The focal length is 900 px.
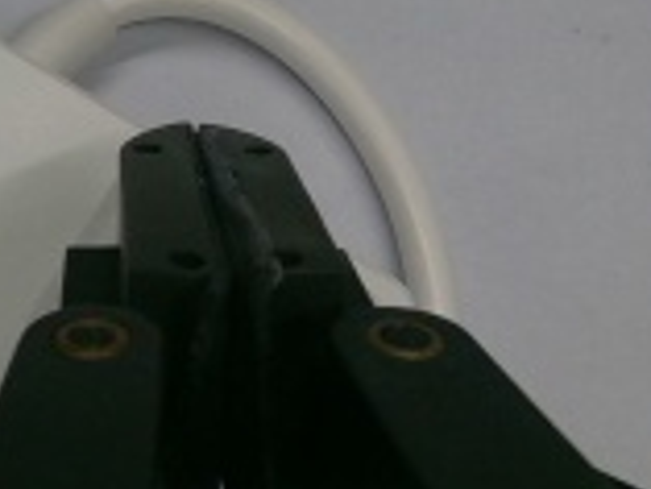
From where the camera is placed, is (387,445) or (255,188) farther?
(255,188)

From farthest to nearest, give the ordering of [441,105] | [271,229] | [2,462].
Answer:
[441,105] > [271,229] > [2,462]

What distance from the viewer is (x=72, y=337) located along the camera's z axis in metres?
0.072

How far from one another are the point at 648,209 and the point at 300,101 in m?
0.064

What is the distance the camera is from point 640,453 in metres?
0.157

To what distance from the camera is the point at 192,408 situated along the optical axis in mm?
80

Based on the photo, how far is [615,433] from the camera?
0.513ft

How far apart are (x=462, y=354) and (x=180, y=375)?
0.94 inches

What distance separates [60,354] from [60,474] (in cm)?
1.4

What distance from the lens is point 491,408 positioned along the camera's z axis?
71mm

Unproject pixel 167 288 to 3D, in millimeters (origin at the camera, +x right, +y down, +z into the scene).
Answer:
(-14, 4, 79)

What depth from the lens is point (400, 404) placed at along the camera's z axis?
0.070 m

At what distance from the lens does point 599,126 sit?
172mm

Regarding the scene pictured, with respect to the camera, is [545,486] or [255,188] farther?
[255,188]

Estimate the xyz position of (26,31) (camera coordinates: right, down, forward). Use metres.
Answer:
(-0.048, -0.034, 0.137)

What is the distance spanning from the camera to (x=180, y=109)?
145 millimetres

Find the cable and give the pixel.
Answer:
(333, 89)

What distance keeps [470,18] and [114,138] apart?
0.081 m
